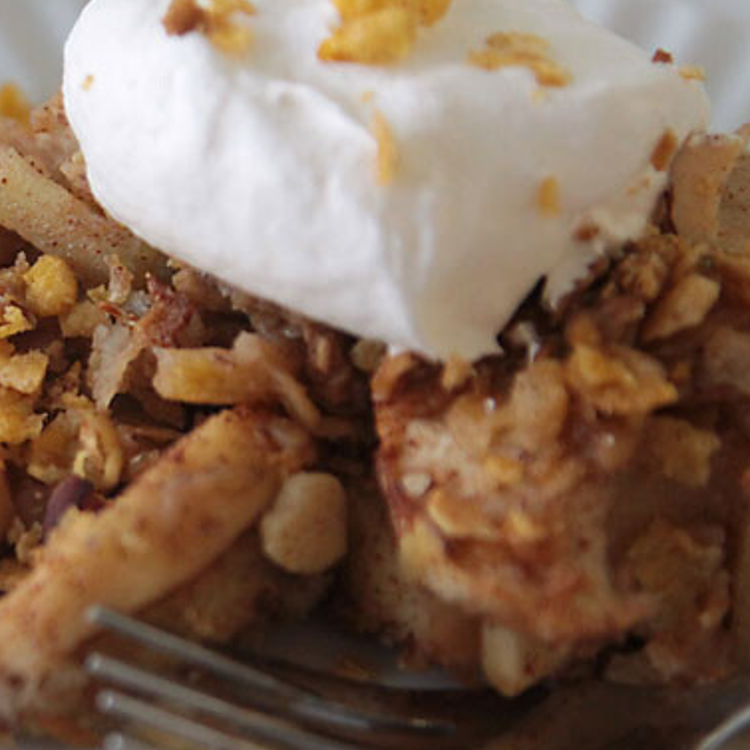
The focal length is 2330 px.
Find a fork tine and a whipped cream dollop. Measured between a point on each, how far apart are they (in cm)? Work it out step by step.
Fork tine: pixel (265, 725), depth ≈ 24.5 cm
Whipped cream dollop: pixel (369, 136), depth ≈ 24.9 cm
Difference in the image plane ≈ 6.3 cm
Depth difference = 24.9 - 24.5 = 0.4 cm
Straight-line distance = √(difference in the image plane² + depth difference²) = √(6.3² + 0.4²) = 6.3 cm
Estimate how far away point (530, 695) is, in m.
0.261
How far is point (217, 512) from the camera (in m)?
0.254
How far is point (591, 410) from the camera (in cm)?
24.9
